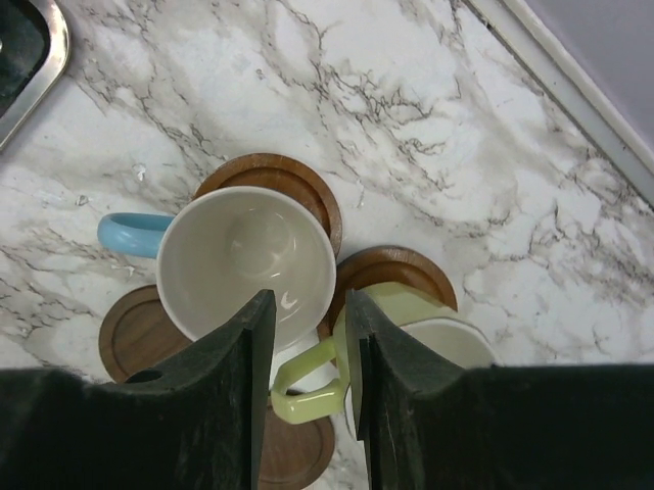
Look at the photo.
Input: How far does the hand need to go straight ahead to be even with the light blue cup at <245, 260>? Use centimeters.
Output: 9.7
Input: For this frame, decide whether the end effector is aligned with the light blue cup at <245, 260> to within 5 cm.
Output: no
